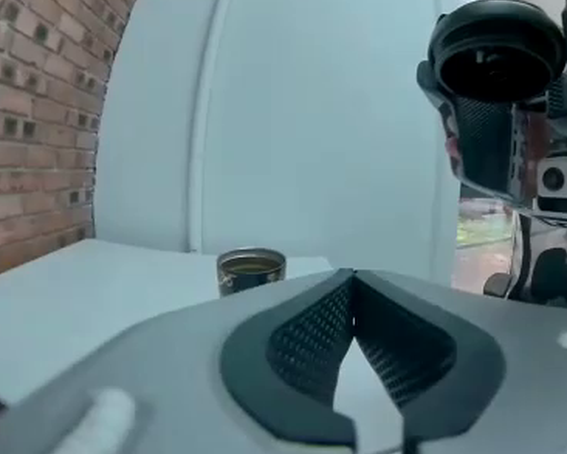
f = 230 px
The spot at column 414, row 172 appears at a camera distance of 75.6 centimeters.
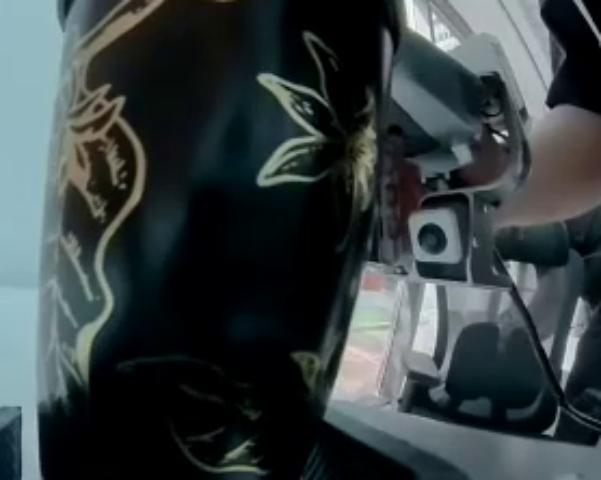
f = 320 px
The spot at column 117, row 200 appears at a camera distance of 6.1 centimeters.
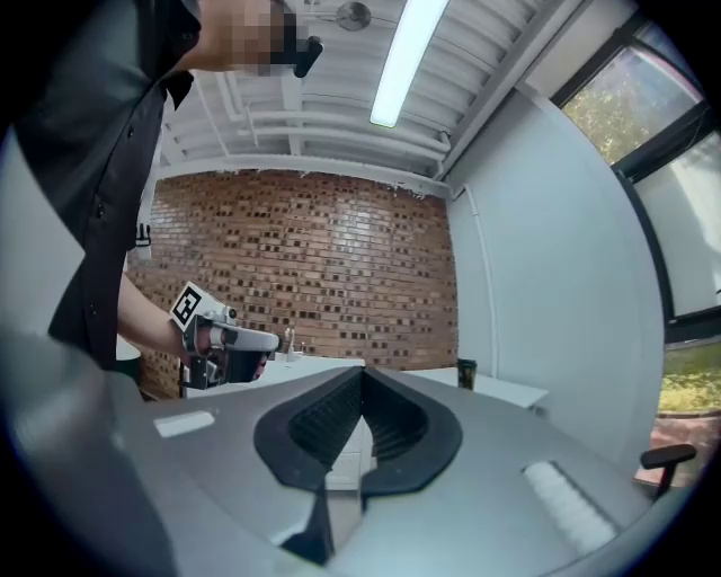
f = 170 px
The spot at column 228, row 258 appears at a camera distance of 115.8 centimeters.
